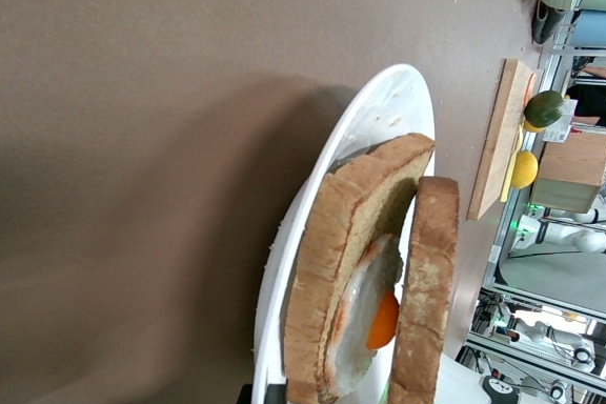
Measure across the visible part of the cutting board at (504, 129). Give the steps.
Actual size ≈ 23.7 cm
Endpoints: (484, 211), (521, 61)
Size in the image = √((521 - 484)² + (211 - 61)²) = 154 px
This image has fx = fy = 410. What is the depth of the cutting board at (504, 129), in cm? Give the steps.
Distance = focal length · actual size / size in the image = 410 · 23.7 / 154 = 63.1 cm
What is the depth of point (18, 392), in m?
0.102
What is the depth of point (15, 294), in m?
0.095
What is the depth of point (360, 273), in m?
0.180
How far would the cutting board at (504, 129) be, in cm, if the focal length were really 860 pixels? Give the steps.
Distance = focal length · actual size / size in the image = 860 · 23.7 / 154 = 132.4 cm
